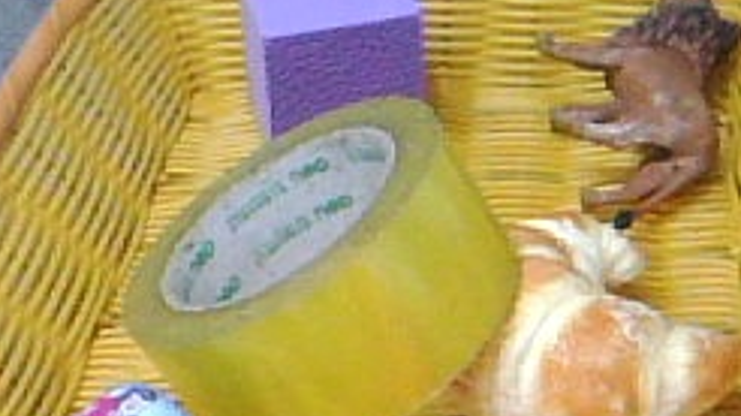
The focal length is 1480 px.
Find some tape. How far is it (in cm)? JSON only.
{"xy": [329, 278], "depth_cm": 39.2}
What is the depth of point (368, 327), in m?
0.398
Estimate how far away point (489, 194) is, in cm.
55.7
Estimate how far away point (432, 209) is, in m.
0.402
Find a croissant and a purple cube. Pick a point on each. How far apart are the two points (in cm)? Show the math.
Croissant: at (600, 366), depth ≈ 41.4 cm
Purple cube: at (335, 37), depth ≈ 53.7 cm
Difference in the image plane ≈ 13.3 cm
Depth difference = 53.7 − 41.4 = 12.3 cm
Straight-line distance = √(difference in the image plane² + depth difference²) = √(13.3² + 12.3²) = 18.1 cm
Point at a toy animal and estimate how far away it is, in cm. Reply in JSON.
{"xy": [649, 97], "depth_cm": 54.1}
